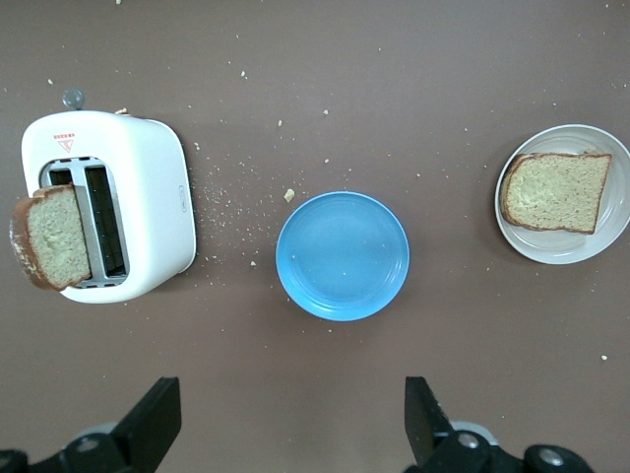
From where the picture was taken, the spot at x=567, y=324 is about 23.5 inches away.
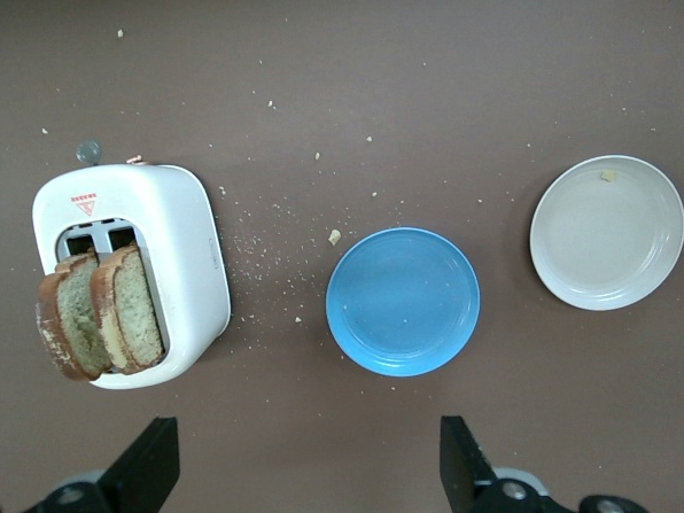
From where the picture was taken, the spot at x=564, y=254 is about 22.9 inches away.
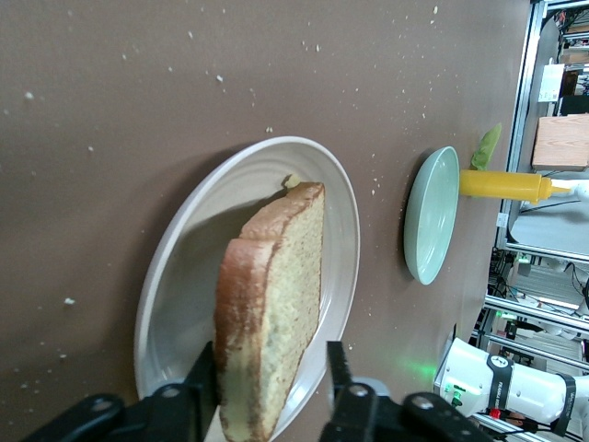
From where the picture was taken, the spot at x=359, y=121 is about 12.6 inches away.
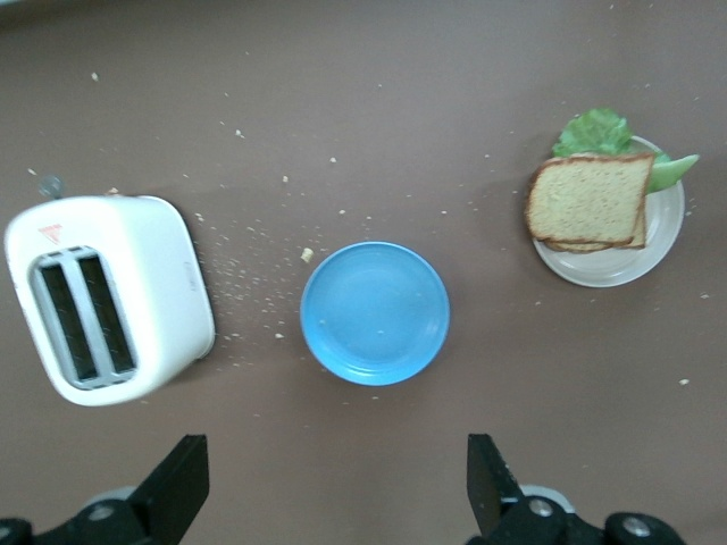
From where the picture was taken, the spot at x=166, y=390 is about 25.1 inches away.
